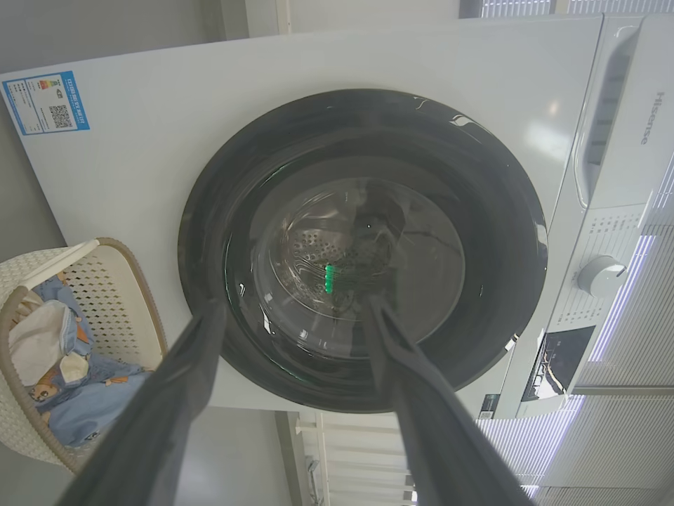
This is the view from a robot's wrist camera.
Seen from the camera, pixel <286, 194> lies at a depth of 18.3 inches.
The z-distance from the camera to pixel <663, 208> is 61.9 inches.
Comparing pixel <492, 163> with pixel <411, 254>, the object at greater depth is pixel <411, 254>.
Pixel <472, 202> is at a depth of 17.3 inches.
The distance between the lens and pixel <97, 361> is 19.2 inches.
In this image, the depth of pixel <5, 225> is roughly 16.9 inches.
